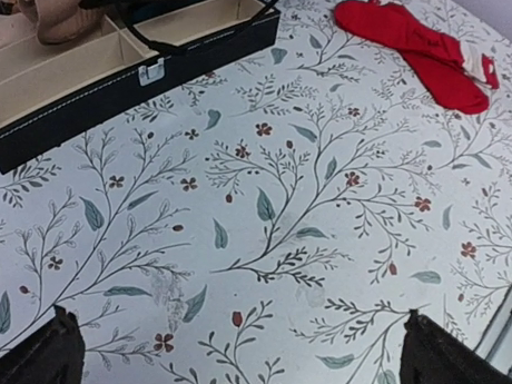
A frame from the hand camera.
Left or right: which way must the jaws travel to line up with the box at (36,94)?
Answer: left
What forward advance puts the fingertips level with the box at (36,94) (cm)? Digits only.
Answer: 27.1
